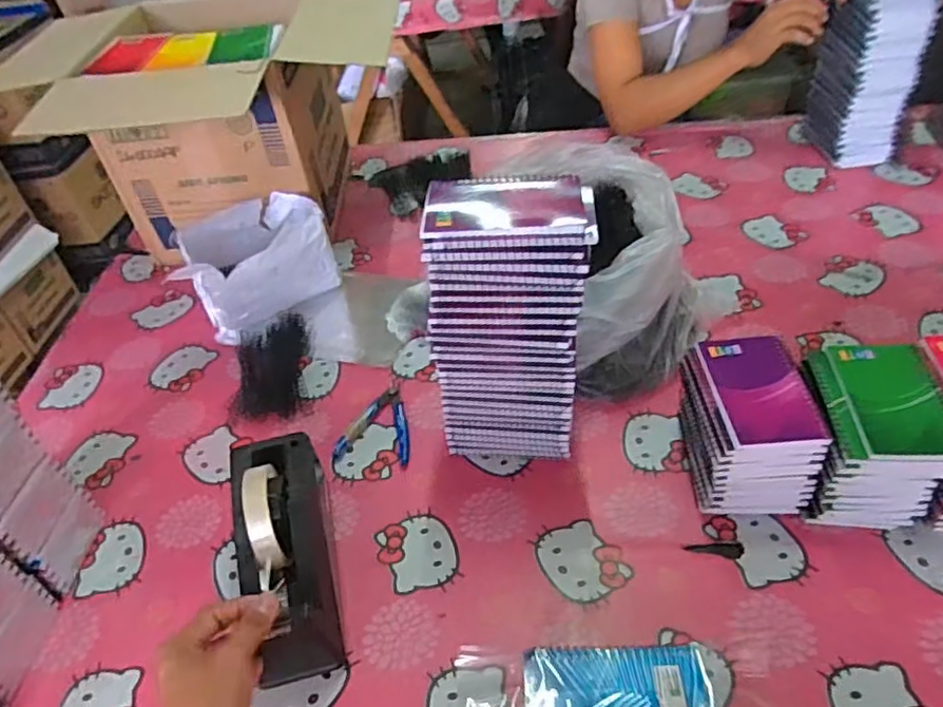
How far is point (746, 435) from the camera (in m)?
0.590
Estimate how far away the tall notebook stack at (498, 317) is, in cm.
65.4
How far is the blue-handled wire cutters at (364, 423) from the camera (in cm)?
75.9
